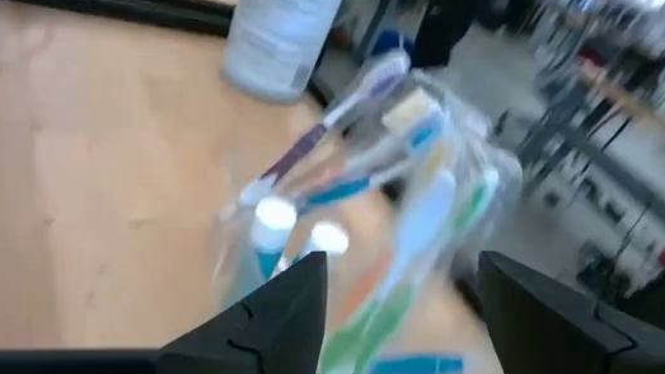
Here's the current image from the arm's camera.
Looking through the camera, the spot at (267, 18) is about 44 cm away.
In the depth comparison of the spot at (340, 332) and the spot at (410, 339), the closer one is the spot at (340, 332).
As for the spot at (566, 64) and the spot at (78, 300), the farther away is the spot at (566, 64).
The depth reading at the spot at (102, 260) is 27 cm.
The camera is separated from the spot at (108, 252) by 28 cm.
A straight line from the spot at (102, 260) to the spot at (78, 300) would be 3 cm long.
